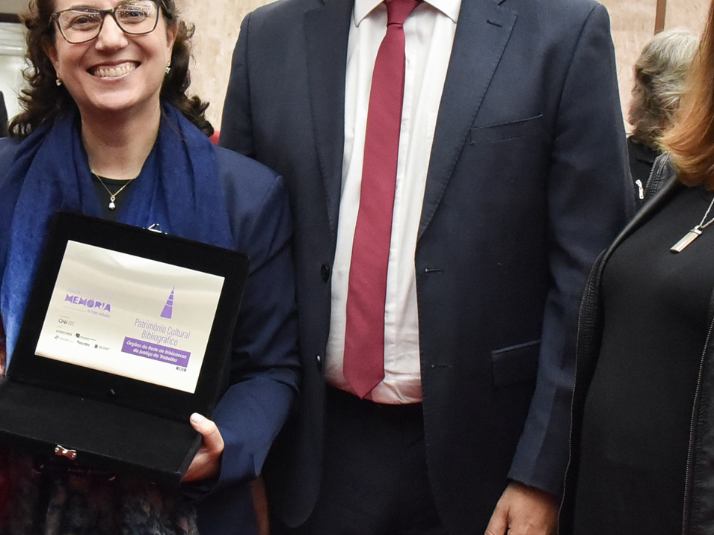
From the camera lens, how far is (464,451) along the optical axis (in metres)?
1.85

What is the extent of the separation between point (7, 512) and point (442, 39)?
995 mm

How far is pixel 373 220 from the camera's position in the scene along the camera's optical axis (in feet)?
6.18

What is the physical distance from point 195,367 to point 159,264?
0.15 metres

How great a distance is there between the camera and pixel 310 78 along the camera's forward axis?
6.47 ft

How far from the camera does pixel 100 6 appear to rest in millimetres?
1773

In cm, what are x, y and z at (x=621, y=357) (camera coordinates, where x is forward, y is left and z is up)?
(167, -37, -13)

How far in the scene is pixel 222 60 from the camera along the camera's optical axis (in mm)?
5112

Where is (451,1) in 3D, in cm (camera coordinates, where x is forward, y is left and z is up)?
(194, -16, 44)

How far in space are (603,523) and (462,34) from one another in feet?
2.58

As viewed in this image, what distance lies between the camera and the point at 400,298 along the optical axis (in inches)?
73.8

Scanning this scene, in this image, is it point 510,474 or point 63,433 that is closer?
point 63,433

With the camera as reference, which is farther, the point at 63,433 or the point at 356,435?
the point at 356,435

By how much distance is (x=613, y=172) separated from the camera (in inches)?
73.4

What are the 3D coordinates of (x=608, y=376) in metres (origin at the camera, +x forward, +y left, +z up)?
(1.69, -0.36, -0.15)

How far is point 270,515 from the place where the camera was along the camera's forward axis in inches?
77.9

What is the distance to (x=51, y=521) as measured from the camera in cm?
168

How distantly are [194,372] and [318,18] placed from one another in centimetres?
71

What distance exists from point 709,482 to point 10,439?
89 cm

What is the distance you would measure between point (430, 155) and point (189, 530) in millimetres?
678
